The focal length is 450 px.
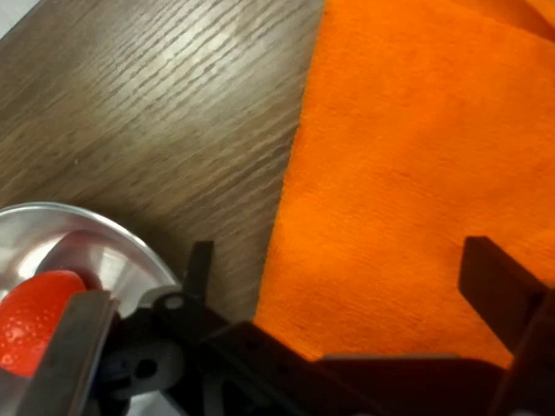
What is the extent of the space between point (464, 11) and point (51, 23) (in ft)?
0.564

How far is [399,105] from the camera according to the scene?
0.578 ft

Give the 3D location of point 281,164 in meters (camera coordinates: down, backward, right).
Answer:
(-0.019, -0.199, 0.002)

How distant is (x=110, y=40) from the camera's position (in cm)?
19.7

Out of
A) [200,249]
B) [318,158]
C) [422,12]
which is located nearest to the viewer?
[200,249]

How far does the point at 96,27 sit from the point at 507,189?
18.3 centimetres

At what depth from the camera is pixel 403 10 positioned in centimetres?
16.8

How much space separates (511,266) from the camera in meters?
0.138

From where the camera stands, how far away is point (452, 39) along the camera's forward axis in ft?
0.546

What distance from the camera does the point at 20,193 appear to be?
223 millimetres

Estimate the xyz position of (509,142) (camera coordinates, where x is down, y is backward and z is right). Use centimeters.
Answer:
(-2.4, -17.0, 8.6)

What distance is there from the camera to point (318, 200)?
19.3cm

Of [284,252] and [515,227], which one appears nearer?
[515,227]

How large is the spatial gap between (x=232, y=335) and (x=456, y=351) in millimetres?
133

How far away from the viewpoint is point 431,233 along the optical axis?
0.610 feet

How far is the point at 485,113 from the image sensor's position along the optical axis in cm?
16.9

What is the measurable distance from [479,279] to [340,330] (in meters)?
0.071

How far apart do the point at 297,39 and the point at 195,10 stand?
1.78 inches

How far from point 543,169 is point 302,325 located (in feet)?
0.379

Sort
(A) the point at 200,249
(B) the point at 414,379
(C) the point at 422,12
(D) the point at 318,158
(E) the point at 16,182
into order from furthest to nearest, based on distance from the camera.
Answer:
(E) the point at 16,182
(D) the point at 318,158
(C) the point at 422,12
(A) the point at 200,249
(B) the point at 414,379

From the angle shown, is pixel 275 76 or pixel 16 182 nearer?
pixel 275 76

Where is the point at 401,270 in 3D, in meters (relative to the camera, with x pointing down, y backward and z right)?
(0.026, -0.192, 0.052)

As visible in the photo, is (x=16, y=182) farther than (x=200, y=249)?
Yes
